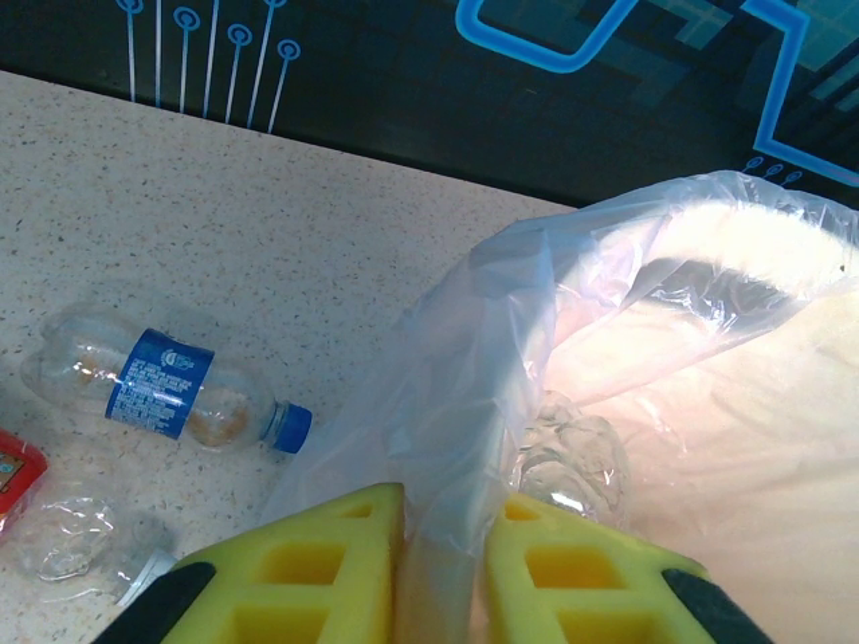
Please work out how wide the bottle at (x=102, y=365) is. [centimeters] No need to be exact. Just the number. 5
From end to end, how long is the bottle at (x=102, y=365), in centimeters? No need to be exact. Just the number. 16
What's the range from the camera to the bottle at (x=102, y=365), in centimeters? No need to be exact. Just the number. 29
